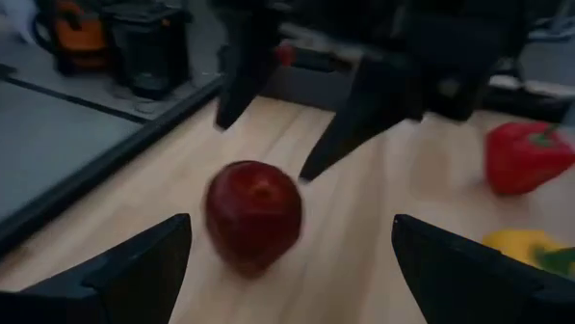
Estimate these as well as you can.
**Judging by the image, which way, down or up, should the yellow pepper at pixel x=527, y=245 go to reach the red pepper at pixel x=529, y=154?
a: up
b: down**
a

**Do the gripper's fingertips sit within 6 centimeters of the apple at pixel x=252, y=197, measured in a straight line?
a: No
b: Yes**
a

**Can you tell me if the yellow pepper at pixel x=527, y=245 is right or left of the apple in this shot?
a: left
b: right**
b

